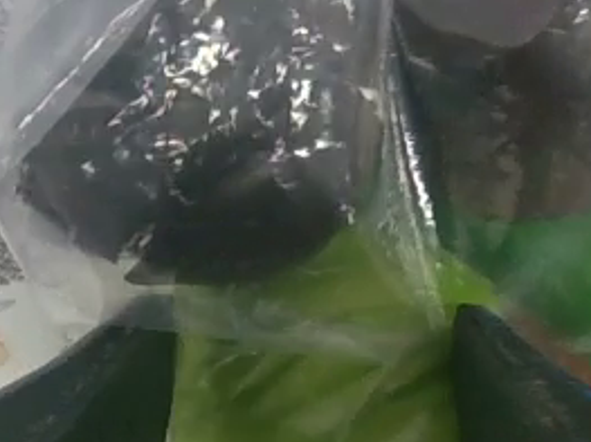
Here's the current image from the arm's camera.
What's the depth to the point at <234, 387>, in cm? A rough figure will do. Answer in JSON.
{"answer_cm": 14}
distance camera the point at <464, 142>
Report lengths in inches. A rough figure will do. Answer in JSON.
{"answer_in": 5}
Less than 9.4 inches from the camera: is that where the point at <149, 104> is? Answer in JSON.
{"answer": true}
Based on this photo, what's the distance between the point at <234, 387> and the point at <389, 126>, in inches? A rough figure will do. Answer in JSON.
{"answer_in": 2}
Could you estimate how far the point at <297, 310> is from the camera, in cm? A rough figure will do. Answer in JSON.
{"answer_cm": 13}
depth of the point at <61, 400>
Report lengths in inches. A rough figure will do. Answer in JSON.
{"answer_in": 4}
